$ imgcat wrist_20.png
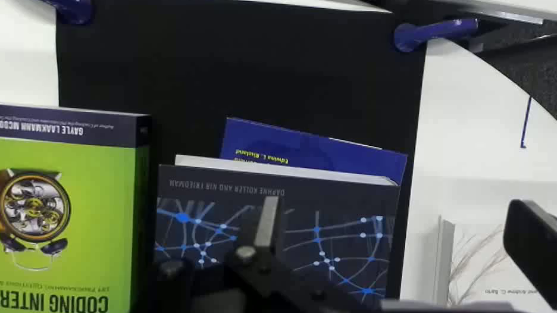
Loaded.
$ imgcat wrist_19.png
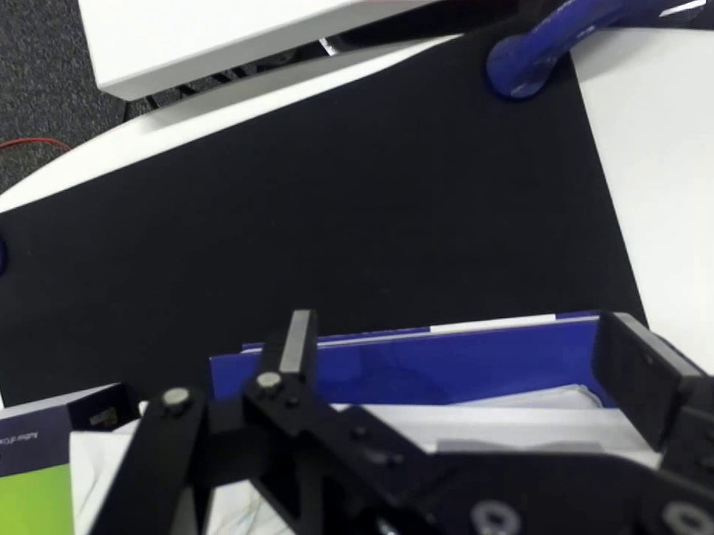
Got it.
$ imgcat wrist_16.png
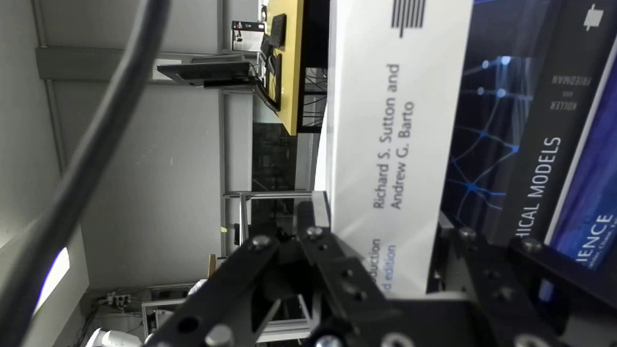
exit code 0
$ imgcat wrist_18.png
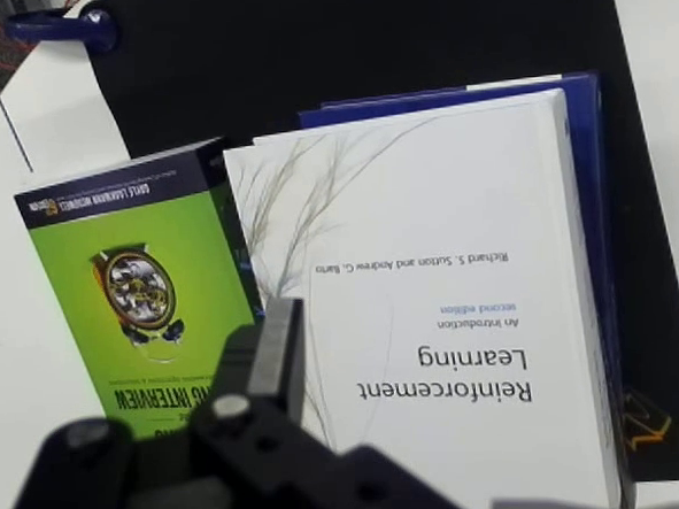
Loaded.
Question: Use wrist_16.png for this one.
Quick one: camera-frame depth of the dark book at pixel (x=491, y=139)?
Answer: The camera is 19.1 cm from the dark book at pixel (x=491, y=139).

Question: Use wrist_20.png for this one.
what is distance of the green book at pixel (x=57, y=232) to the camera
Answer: It's about 40.3 cm away.

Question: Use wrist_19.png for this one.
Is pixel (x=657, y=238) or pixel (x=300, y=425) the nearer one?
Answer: Pixel (x=300, y=425).

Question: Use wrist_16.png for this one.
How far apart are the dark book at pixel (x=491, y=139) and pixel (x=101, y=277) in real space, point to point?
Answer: About 509.1 cm, straight-line.

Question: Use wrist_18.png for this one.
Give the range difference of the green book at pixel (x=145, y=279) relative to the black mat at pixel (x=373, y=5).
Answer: 9.5 cm farther.

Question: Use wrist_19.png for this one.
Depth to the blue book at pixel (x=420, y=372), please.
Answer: 22.5 cm, roughly.

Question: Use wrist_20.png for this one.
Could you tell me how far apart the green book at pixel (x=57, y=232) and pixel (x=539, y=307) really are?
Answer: 50.4 cm

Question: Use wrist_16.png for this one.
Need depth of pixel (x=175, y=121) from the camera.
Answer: Looks like 400.7 cm.

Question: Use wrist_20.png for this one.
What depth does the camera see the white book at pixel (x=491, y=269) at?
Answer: 41.7 cm or so.

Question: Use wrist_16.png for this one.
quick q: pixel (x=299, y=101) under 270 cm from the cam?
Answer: Yes.

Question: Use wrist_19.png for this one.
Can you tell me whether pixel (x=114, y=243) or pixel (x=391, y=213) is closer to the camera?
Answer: The nearer one is pixel (x=391, y=213).

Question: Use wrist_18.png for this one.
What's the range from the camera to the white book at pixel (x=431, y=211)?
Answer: Depth: 40.7 cm.

